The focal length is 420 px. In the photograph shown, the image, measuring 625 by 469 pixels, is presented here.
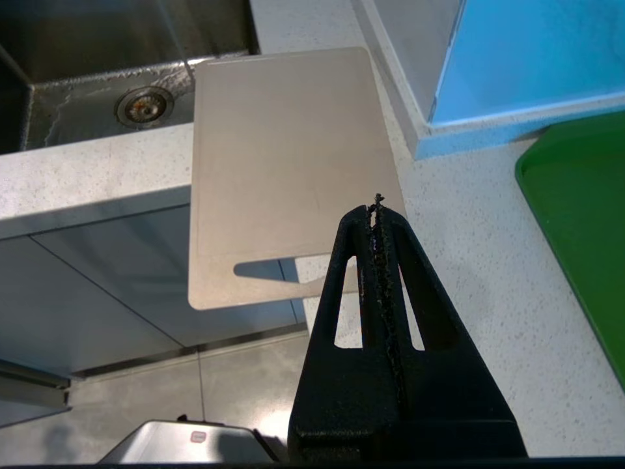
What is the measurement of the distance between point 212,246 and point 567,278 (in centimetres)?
39.5

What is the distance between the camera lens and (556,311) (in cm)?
42.8

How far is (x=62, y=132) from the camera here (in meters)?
0.863

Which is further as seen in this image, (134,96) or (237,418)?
(237,418)

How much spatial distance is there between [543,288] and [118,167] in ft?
1.716

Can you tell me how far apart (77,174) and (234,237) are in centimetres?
22.2

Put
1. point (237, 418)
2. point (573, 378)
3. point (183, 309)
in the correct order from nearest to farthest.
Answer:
point (573, 378) < point (183, 309) < point (237, 418)

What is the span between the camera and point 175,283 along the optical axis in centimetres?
80.1

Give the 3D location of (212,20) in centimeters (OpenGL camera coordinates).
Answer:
(-20.3, 43.8, -86.7)

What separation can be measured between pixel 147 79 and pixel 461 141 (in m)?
0.712

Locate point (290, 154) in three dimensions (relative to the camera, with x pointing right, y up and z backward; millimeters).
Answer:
(-27, 101, -535)

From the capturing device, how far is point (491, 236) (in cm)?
47.7

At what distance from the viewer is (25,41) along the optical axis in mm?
833

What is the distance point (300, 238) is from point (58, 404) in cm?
108.9

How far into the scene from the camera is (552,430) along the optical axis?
37.0cm

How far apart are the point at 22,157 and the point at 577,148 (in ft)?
2.305

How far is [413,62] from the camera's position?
490 millimetres

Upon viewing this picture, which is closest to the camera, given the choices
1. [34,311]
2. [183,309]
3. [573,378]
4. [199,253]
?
[573,378]

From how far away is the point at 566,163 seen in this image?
520 mm

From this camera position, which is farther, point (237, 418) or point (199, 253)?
point (237, 418)

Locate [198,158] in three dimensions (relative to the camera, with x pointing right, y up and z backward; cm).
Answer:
(-14.3, 9.6, -53.8)

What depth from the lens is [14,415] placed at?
44.38 inches
